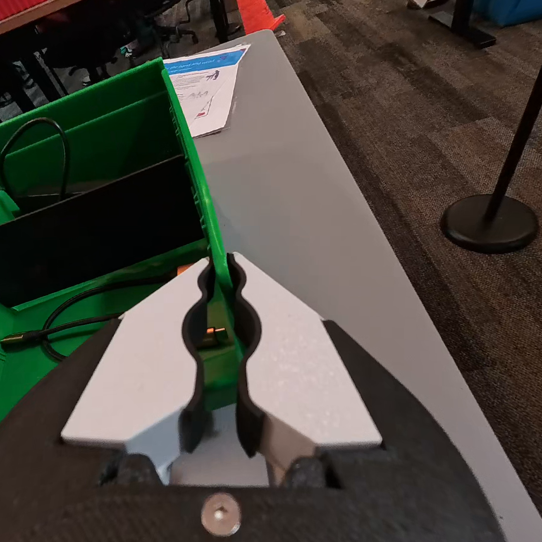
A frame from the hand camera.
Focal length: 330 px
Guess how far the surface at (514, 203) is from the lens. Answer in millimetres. approximately 1171 millimeters
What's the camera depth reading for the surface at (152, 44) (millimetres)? approximately 3273 millimeters
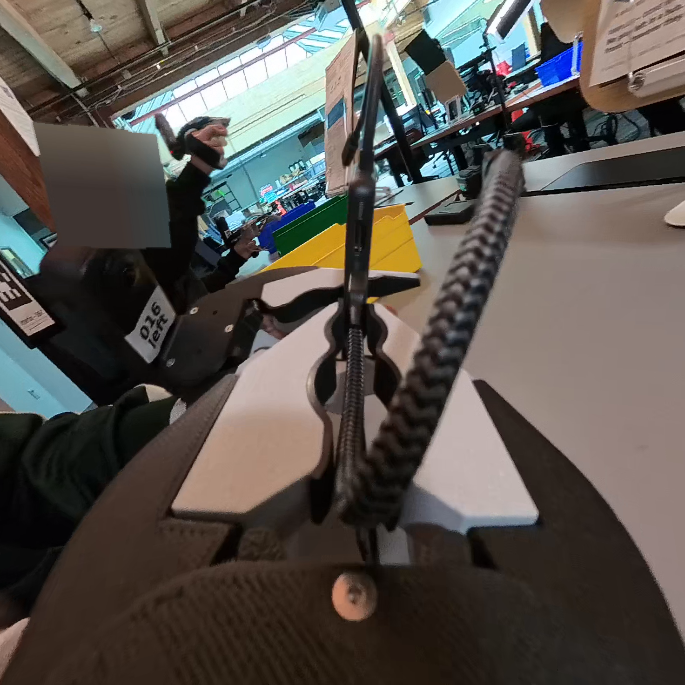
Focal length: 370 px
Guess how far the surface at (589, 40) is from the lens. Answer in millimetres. approximately 336 millimeters
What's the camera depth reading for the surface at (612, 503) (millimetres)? approximately 187 millimeters
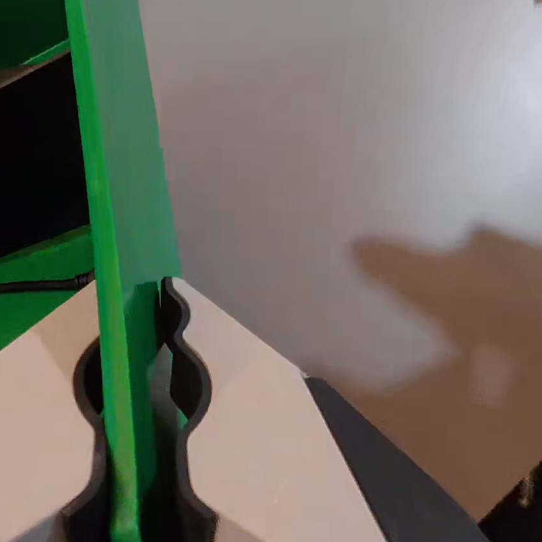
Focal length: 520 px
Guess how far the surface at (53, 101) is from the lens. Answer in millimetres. approximately 163 millimeters
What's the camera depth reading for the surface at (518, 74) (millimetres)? approximately 400 millimeters
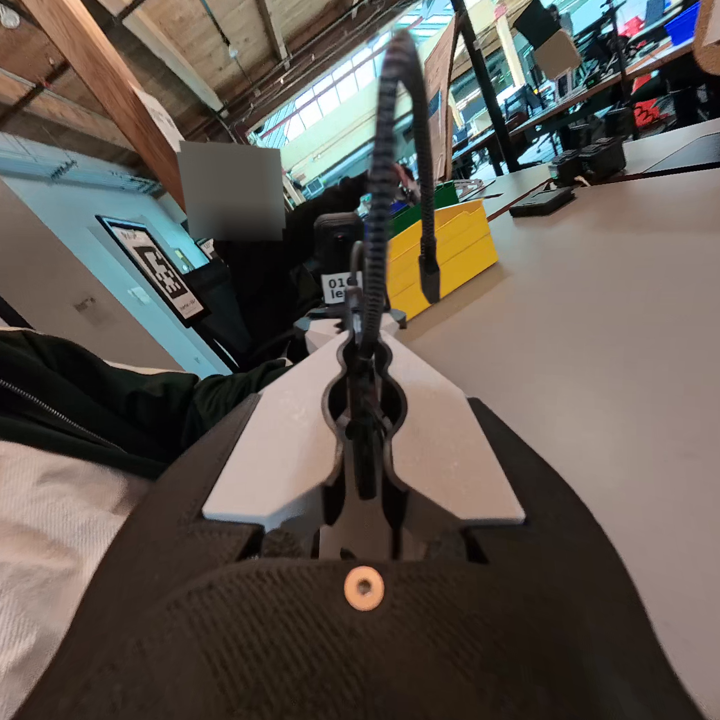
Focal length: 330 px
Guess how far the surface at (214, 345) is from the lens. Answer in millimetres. approximately 1026 millimeters
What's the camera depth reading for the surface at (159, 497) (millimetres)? approximately 68 millimeters
